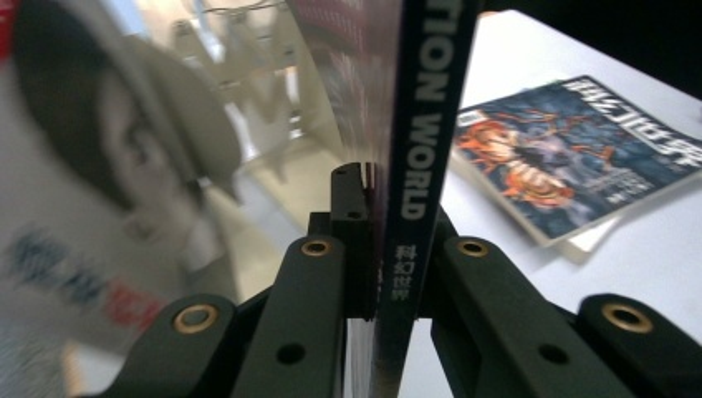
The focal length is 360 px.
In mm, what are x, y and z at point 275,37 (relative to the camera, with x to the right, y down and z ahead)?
(-67, -144, 319)

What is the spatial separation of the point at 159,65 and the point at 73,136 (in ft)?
0.408

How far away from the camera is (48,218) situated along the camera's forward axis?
0.394 ft

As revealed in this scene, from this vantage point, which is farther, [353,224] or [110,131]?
[110,131]

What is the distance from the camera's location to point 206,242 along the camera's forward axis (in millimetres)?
251

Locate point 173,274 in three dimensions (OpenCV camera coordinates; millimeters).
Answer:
(-95, 40, 190)

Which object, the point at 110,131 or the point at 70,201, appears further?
the point at 110,131

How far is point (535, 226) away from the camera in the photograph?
1.039ft

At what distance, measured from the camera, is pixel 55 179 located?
5.09 inches

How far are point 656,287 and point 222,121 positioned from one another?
1.285 feet

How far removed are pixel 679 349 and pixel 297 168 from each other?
1.160 feet

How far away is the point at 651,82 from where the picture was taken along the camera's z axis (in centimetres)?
53.4

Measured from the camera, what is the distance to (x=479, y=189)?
0.378m

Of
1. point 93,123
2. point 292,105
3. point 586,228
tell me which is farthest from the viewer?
point 292,105

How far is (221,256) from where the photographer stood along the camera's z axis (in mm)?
272

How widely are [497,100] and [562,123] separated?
0.254ft

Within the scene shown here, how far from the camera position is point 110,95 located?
18.9 cm

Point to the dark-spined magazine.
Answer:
(423,150)
